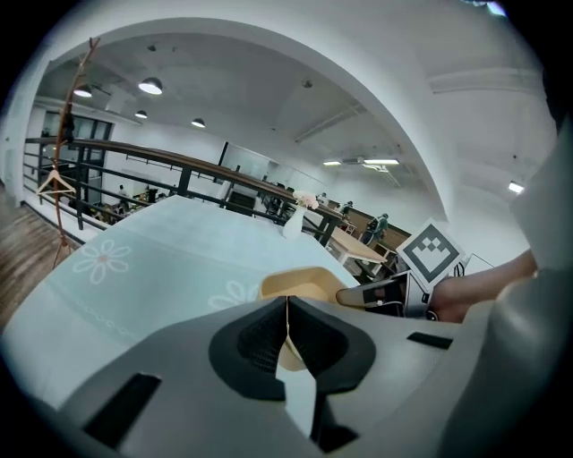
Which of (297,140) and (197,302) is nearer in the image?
(197,302)

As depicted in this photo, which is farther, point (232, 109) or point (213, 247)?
point (232, 109)

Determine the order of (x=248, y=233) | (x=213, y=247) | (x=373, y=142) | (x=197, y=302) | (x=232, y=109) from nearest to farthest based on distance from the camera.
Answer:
1. (x=197, y=302)
2. (x=213, y=247)
3. (x=248, y=233)
4. (x=373, y=142)
5. (x=232, y=109)

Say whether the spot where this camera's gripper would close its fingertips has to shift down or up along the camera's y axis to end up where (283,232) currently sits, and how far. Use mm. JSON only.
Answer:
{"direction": "up", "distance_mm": 52}

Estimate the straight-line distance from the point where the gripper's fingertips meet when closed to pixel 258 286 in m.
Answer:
0.27

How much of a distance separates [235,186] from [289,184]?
260.4cm

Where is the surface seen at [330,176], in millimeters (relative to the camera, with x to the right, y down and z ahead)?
(2366, -2865, 6542)

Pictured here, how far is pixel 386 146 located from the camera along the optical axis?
2959 mm

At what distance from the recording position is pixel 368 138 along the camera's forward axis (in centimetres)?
309.2

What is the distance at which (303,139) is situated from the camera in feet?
16.30

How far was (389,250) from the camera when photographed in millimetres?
3304

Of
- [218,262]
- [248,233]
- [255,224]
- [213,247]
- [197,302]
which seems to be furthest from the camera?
[255,224]

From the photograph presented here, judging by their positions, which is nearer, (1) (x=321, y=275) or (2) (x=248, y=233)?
(1) (x=321, y=275)

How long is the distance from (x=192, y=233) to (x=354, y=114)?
394.7cm

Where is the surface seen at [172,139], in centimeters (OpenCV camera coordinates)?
(-480.7, -397.6, 411.3)

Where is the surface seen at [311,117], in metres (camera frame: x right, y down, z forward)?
(0.815, -3.586, 3.472)

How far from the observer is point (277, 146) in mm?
5404

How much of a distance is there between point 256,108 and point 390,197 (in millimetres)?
5598

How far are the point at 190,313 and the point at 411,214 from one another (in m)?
5.03

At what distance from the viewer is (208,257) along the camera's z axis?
36.9cm

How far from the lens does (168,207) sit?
20.52 inches

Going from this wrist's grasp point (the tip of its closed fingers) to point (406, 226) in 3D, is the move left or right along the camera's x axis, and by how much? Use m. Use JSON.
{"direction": "right", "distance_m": 3.642}

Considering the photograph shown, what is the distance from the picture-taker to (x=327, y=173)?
6.41 metres

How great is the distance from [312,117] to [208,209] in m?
4.60

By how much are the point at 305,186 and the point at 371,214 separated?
327.1cm

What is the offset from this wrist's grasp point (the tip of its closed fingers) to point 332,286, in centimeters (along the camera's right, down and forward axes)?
(8.1, 4.9, 12.6)

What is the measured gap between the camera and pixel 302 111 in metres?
3.31
